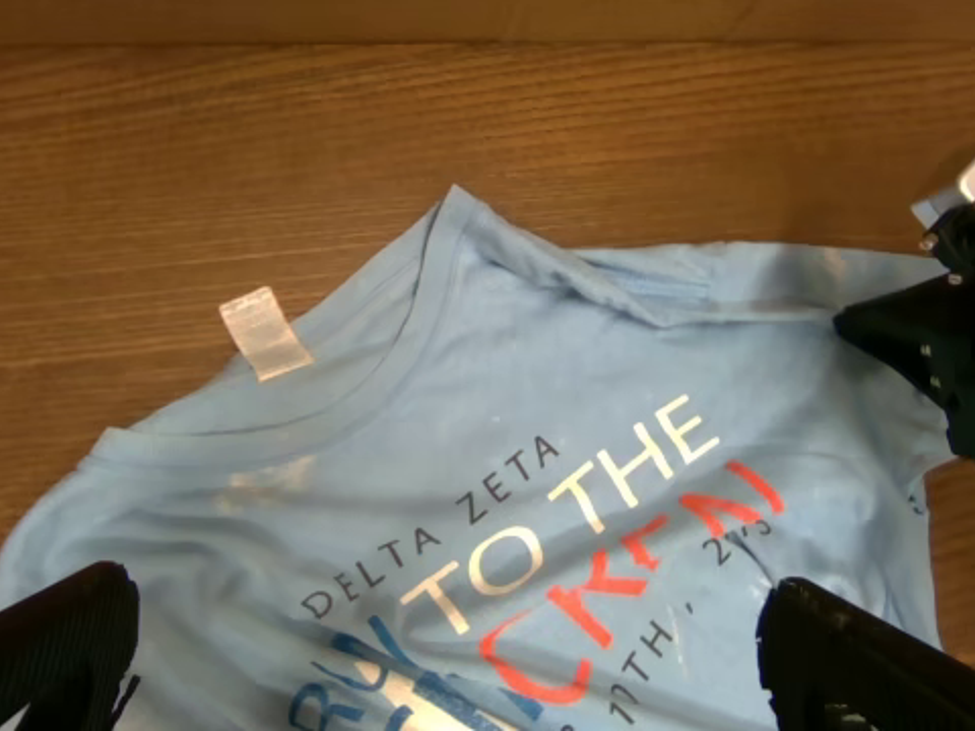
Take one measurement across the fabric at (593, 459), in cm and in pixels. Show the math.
True span ≈ 44.6 cm
Edges: (86, 459), (943, 459)
Span in pixels = 943 − 86 = 857 px
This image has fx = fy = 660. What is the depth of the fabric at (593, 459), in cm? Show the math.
Depth = focal length × true span / span in pixels = 660 × 44.6 / 857 = 34.3 cm
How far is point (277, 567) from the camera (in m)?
0.303
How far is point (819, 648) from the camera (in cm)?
8.1
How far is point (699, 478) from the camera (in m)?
0.345
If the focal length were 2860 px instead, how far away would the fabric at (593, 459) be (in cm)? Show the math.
Depth = focal length × true span / span in pixels = 2860 × 44.6 / 857 = 148.8 cm
